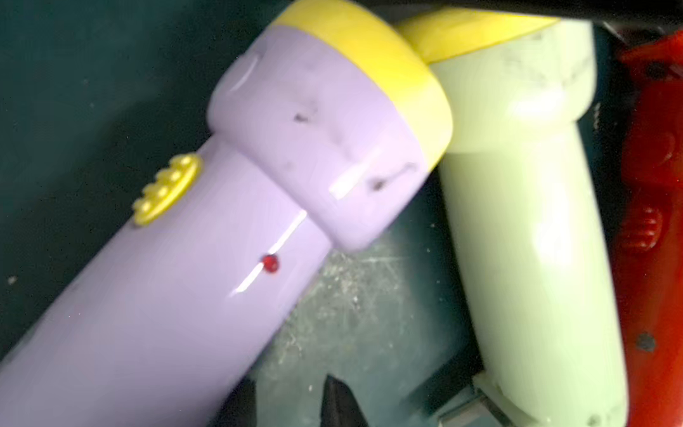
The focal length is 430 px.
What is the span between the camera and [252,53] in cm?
7.5

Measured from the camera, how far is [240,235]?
71 millimetres

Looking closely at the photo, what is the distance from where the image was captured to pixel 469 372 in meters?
0.151

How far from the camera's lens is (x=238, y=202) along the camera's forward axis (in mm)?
71

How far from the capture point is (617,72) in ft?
0.547

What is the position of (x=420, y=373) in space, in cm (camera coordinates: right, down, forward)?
(2.3, 4.5, 14.2)

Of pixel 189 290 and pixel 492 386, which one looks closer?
pixel 189 290

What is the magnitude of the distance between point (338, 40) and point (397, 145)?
0.065ft

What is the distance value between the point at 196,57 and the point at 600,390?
0.426ft

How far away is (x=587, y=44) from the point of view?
9.8 centimetres

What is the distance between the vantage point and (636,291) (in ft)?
0.496

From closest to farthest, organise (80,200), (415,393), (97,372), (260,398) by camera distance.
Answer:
(97,372), (80,200), (260,398), (415,393)

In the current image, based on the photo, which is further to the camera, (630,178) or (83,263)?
(630,178)

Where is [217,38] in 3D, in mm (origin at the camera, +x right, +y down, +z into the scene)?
(-31, -41, 100)

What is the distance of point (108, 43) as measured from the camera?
0.089 meters

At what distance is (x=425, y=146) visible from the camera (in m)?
0.080

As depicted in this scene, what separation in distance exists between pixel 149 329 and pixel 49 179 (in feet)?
0.153

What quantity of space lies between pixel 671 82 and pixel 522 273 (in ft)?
0.303

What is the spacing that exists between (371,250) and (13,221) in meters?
0.090

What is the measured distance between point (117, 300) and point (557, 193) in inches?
3.83

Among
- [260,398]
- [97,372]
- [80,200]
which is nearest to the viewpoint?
[97,372]

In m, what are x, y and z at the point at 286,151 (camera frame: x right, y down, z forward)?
(-0.009, -0.010, 0.070)

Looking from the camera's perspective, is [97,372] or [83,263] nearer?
[97,372]
